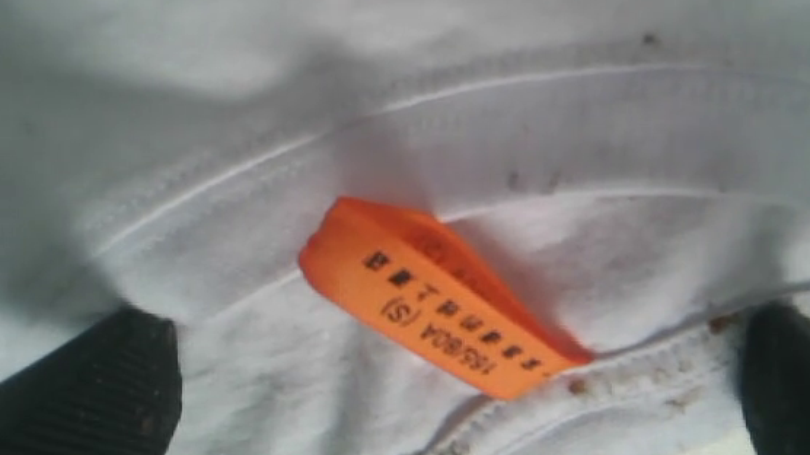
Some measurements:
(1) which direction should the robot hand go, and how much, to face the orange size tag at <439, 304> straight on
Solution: 0.3 cm left, 1.6 cm up
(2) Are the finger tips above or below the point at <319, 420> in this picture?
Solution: above
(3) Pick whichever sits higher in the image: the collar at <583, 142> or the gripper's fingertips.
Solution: the collar at <583, 142>
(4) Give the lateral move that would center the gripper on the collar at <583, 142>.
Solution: 1.6 cm right
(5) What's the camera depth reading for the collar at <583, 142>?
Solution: 9.4 cm
